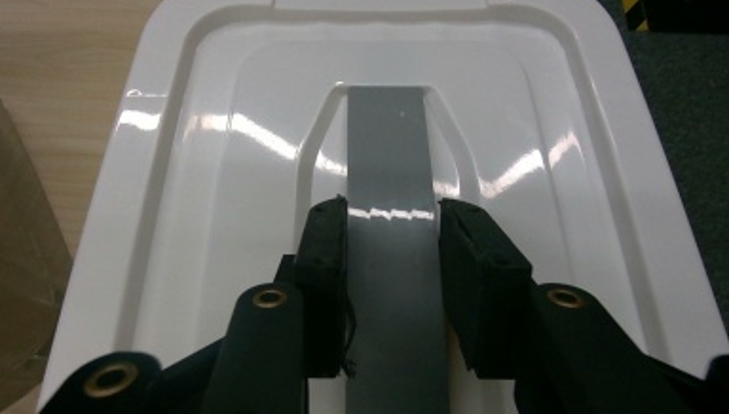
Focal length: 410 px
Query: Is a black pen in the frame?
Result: No
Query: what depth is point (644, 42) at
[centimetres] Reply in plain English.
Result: The camera is 113.4 cm from point (644, 42).
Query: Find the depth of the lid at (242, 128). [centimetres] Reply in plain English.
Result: I'd say 17.3 cm.
